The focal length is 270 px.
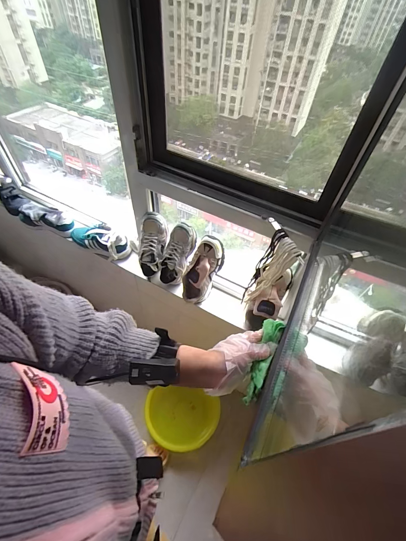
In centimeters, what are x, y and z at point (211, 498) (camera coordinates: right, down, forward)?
(3.8, 98.3, 114.3)

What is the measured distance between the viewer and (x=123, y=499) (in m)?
0.34

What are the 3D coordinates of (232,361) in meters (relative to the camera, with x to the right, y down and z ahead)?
(0.044, 0.133, 0.388)

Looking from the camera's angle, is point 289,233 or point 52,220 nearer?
point 289,233

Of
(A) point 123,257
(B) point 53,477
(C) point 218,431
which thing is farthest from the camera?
(C) point 218,431

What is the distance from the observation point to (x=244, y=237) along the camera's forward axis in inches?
46.33

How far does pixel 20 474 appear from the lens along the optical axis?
188 mm

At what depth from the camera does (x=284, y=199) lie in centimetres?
74.0

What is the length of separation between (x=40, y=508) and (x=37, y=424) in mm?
60

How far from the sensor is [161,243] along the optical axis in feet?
3.26

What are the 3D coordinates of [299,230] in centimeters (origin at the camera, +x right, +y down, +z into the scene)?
(26.2, -10.9, 71.6)

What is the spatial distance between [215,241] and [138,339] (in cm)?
54.8

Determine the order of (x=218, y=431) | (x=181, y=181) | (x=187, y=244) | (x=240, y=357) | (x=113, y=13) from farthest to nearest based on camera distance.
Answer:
(x=218, y=431) > (x=187, y=244) > (x=181, y=181) > (x=113, y=13) > (x=240, y=357)

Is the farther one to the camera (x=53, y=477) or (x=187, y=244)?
(x=187, y=244)

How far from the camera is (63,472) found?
22.5cm

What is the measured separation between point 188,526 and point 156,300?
0.92m

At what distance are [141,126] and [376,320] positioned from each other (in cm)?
85.1

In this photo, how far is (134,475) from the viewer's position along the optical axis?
0.36 m

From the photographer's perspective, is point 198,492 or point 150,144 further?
point 198,492

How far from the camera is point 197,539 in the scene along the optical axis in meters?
1.05

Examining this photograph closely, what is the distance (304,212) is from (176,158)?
41.9 centimetres

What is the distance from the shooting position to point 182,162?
0.83 m

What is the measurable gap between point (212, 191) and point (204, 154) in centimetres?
10.7
